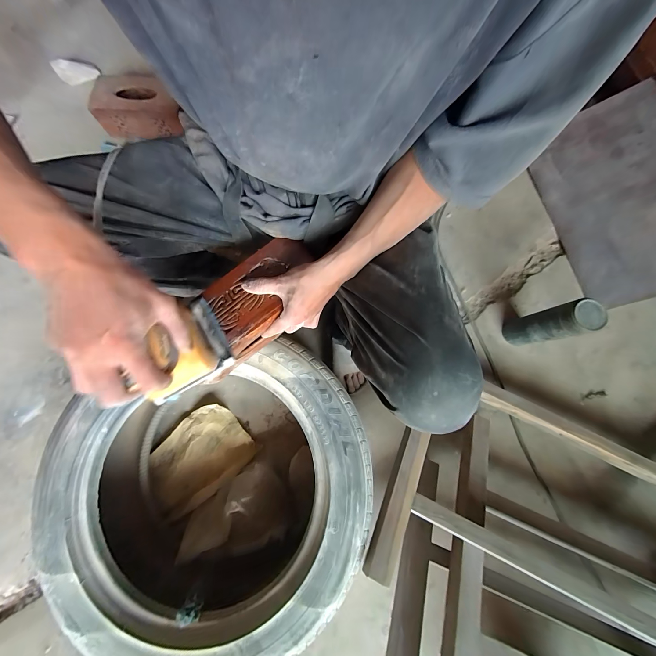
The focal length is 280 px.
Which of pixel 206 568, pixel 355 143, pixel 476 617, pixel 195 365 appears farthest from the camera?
pixel 206 568

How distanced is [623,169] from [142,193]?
42.28 inches

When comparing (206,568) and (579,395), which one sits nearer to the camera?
(206,568)

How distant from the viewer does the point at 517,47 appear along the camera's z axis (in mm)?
185

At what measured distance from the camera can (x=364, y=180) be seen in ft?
1.011

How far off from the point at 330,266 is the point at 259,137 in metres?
0.151

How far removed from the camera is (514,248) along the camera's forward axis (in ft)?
2.514

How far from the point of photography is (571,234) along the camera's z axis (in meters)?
0.776

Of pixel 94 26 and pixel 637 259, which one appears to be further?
pixel 94 26

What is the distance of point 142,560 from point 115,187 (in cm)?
73.7

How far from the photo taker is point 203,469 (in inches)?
26.74

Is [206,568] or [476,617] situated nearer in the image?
[476,617]

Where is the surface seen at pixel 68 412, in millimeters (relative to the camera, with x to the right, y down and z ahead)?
(-468, 154, 501)

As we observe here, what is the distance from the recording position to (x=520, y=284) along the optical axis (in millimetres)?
748

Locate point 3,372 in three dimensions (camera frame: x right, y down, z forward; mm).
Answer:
(-853, 116, 729)

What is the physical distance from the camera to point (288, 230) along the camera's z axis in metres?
0.394

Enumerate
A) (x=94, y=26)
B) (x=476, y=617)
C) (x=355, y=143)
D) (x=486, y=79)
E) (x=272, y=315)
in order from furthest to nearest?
1. (x=94, y=26)
2. (x=476, y=617)
3. (x=272, y=315)
4. (x=355, y=143)
5. (x=486, y=79)

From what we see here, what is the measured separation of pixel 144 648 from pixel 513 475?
2.591 ft

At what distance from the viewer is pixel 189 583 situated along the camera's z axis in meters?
0.580

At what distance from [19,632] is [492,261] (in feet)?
4.789

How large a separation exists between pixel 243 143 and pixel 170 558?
2.636 ft

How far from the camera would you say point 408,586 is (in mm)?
516

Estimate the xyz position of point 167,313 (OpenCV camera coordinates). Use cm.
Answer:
(-16.3, -1.5, 28.2)
